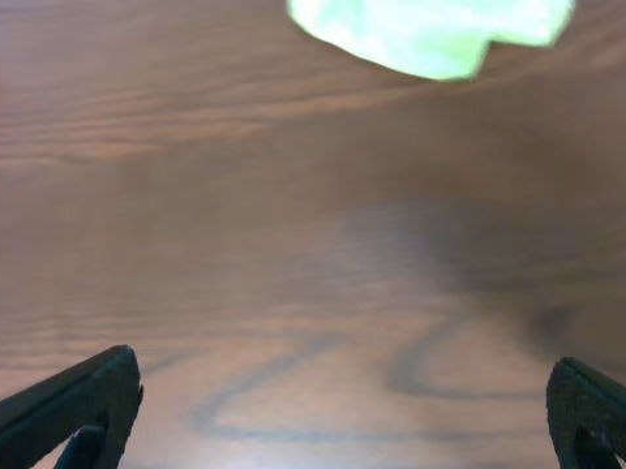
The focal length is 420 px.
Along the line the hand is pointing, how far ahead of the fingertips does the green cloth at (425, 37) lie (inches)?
The green cloth at (425, 37): 12.2 inches.

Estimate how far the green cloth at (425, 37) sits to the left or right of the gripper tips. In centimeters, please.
6.7 centimeters to the right to line up with the green cloth at (425, 37).

